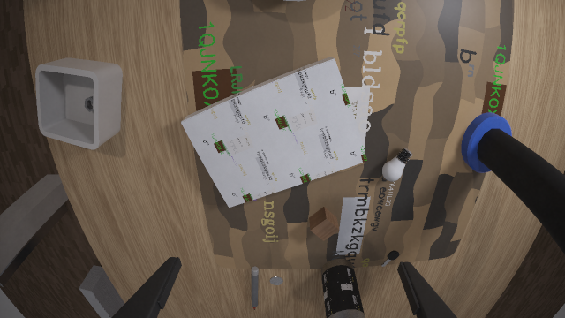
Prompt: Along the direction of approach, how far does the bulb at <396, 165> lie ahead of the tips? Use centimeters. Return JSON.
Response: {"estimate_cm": 22}

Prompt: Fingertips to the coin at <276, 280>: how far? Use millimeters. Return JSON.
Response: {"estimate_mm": 381}

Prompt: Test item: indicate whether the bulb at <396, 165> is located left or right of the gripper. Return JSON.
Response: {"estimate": "right"}

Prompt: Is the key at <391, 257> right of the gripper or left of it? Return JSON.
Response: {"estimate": "right"}

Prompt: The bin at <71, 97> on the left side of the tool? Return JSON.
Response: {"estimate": true}

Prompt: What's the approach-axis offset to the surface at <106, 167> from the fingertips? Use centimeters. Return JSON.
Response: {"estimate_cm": 23}

